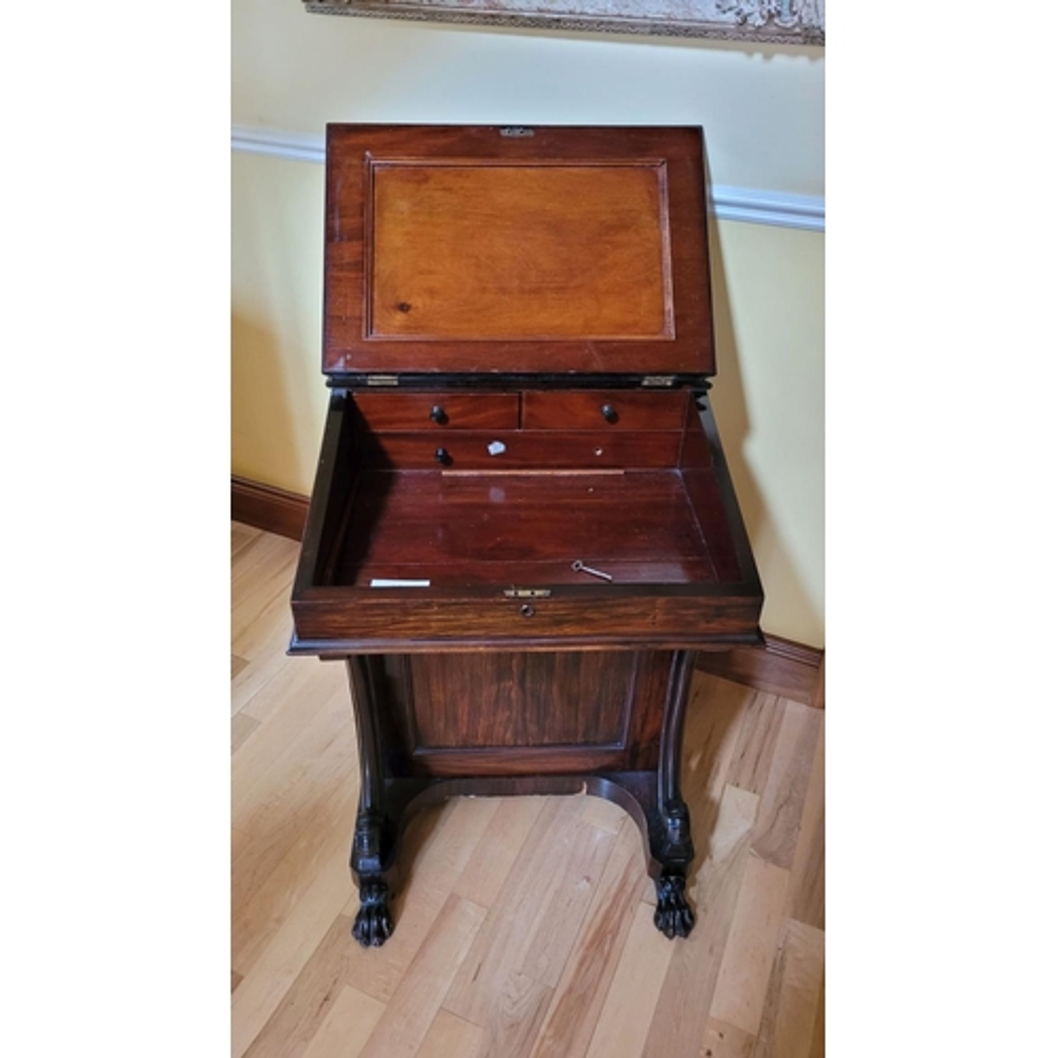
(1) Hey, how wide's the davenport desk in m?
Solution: 0.55 metres
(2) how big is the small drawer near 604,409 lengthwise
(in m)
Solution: 0.22 metres
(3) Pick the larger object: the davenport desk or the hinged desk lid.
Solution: The davenport desk
